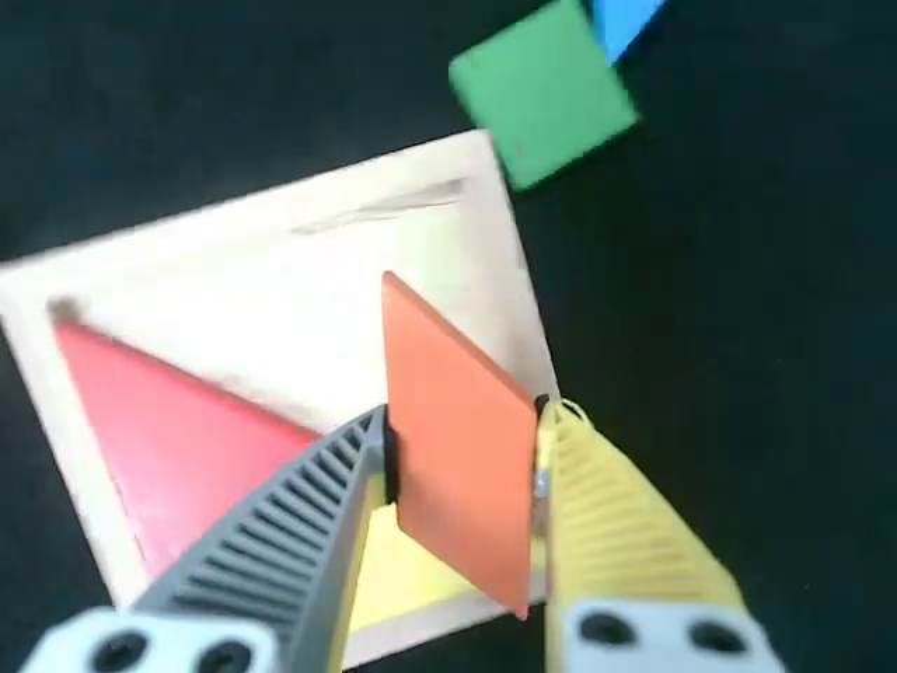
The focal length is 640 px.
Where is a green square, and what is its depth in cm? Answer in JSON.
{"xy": [540, 84], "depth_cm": 15.8}
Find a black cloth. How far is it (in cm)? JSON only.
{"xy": [711, 255], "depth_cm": 17.6}
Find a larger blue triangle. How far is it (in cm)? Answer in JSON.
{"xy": [624, 28], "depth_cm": 16.1}
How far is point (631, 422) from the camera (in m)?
0.18
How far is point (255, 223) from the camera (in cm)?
15.3
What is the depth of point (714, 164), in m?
0.17
